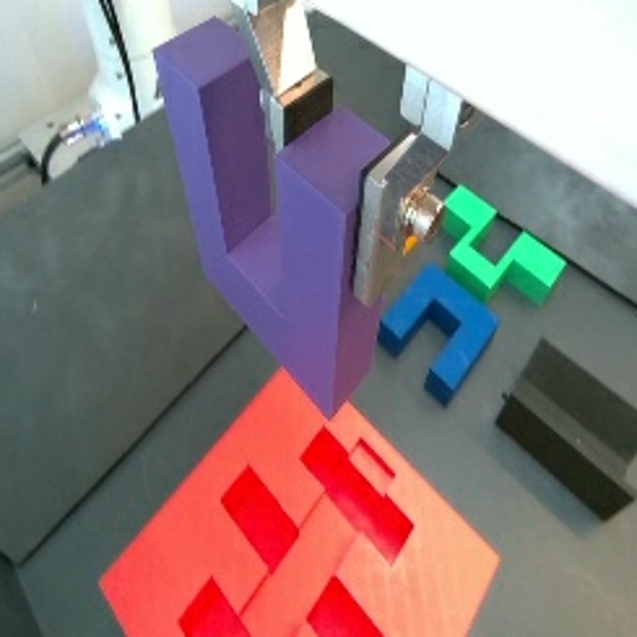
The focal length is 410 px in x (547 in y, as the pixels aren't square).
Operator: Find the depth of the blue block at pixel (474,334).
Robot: Roughly 46 cm.
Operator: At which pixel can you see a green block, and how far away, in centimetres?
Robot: (477,266), 51 cm
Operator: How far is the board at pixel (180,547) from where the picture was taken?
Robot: Close to 33 cm.
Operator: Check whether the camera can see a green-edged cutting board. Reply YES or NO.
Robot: NO
